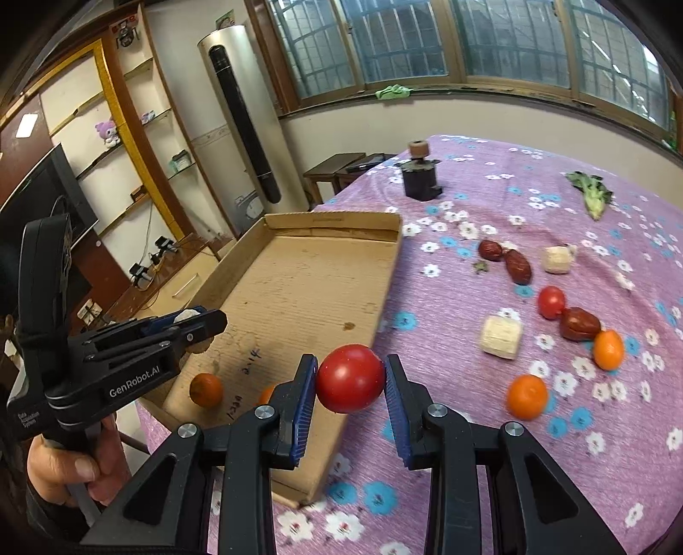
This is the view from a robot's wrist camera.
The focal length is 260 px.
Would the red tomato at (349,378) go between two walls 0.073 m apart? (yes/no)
yes
